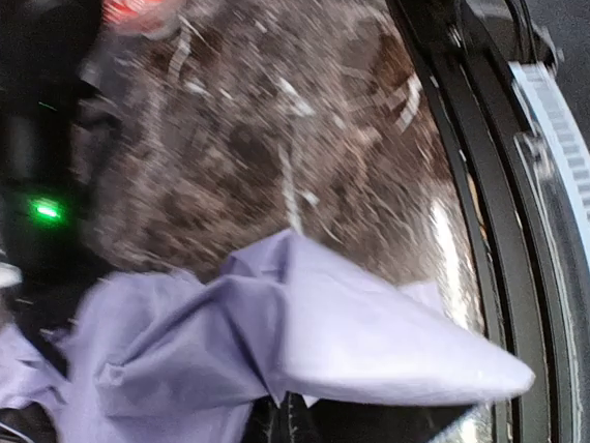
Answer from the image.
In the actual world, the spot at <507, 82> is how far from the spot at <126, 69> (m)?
0.385 m.

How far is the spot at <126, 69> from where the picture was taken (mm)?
344 mm.

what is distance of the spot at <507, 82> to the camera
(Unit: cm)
24.8 cm.

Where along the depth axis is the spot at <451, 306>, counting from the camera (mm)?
203 mm.

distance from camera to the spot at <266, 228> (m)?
0.244 m.

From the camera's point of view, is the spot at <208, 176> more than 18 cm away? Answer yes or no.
Yes.

